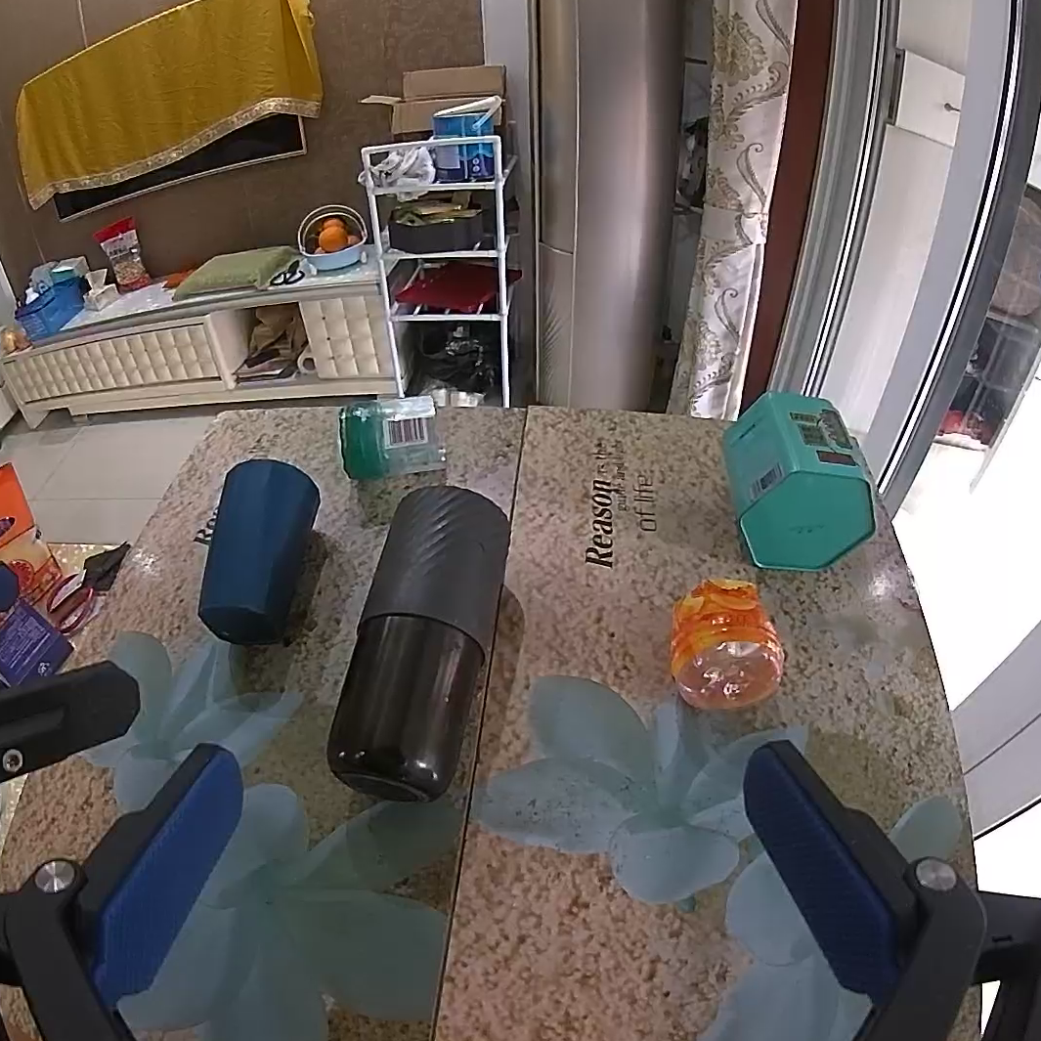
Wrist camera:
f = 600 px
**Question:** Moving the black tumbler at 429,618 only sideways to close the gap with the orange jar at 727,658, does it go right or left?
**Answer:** right

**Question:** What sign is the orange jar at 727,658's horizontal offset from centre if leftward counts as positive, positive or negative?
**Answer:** negative

